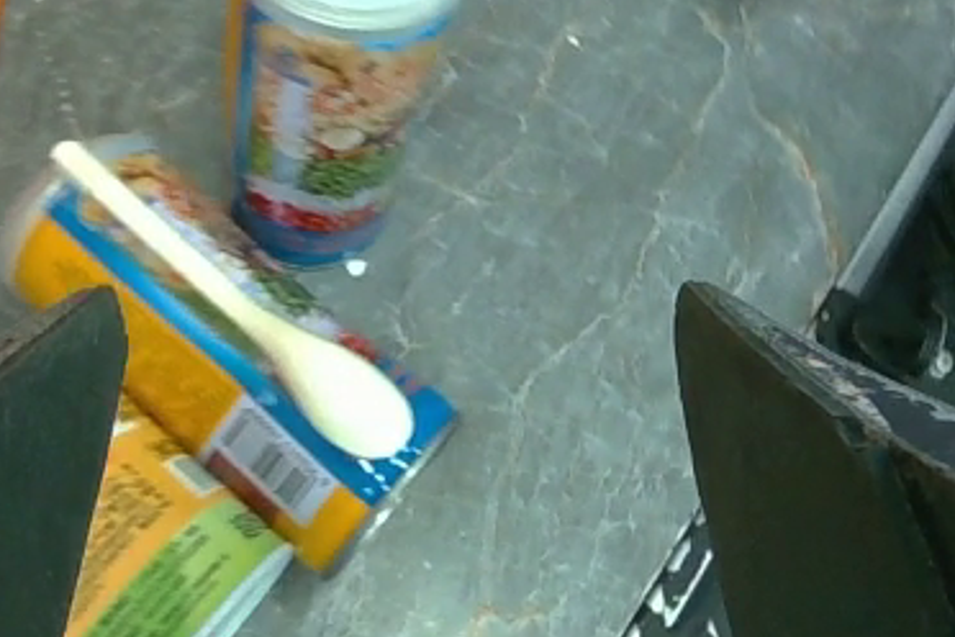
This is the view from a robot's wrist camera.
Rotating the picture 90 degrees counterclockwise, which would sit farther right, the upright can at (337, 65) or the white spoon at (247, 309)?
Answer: The white spoon.
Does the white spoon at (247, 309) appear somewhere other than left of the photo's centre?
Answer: No.
